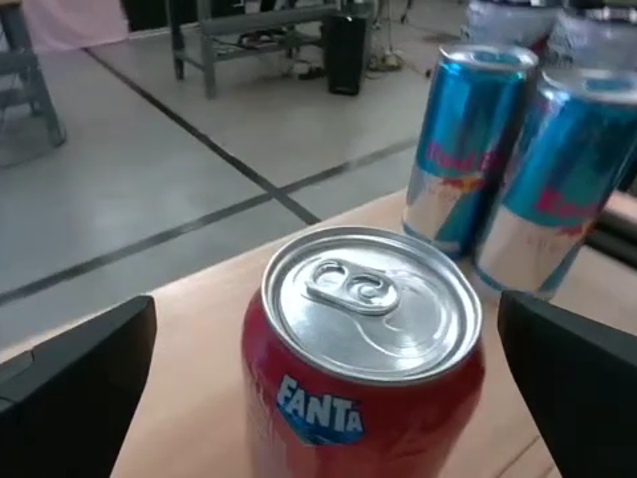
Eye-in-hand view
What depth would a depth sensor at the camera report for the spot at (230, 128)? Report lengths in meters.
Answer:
2.71 metres
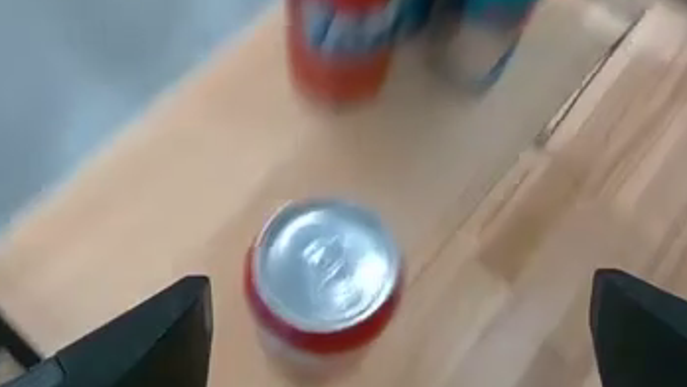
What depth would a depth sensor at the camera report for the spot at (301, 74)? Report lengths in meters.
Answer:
0.39 metres
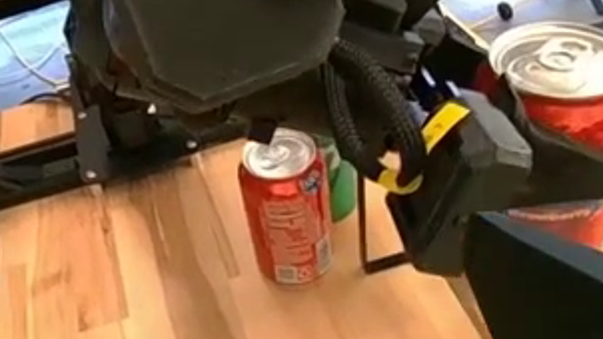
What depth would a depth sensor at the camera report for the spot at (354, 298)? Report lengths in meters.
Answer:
0.53 metres
